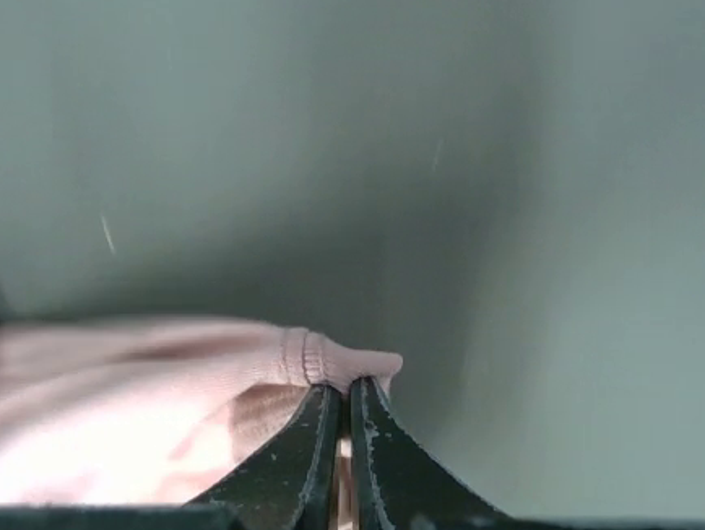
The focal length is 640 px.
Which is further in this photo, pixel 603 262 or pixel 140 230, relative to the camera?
pixel 140 230

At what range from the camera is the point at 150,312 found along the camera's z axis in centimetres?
31.5

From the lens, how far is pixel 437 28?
22.2 cm

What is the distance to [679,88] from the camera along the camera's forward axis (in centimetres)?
19.8

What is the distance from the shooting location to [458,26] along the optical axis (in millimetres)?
220

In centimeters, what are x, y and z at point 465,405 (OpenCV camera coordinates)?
(4.7, 5.8, 25.9)

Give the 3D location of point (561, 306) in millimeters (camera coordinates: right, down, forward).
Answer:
(77, 15, 232)

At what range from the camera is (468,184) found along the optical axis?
23.3 centimetres

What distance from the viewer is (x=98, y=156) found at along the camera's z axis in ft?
0.98

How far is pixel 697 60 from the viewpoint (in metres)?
0.19

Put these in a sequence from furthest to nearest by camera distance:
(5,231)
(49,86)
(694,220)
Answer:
(5,231)
(49,86)
(694,220)

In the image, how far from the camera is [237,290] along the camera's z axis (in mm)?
288

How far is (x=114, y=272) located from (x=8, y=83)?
101 millimetres

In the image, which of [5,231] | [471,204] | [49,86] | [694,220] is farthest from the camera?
[5,231]

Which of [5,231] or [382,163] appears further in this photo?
[5,231]

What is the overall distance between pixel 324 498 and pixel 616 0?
7.23 inches

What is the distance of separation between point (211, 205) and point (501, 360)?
0.457 ft

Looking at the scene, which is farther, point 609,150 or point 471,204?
point 471,204

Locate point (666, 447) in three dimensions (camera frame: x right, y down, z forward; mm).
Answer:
(118, 68, 231)

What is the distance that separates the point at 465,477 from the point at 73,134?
23.7 centimetres

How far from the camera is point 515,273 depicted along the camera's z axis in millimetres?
235

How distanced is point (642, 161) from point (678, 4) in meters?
0.05

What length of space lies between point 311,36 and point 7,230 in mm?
204
